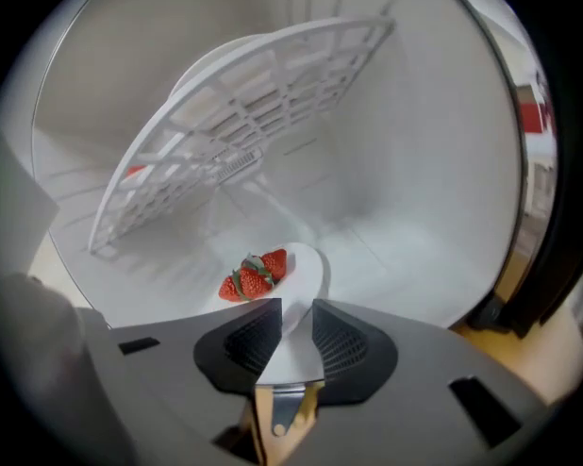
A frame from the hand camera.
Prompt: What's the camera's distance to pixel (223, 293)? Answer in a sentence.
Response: It's roughly 15.0cm from the lens.

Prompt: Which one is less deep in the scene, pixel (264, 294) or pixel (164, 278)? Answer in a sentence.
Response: Pixel (264, 294) is nearer.

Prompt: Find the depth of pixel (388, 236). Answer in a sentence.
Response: Its depth is about 14.6cm.

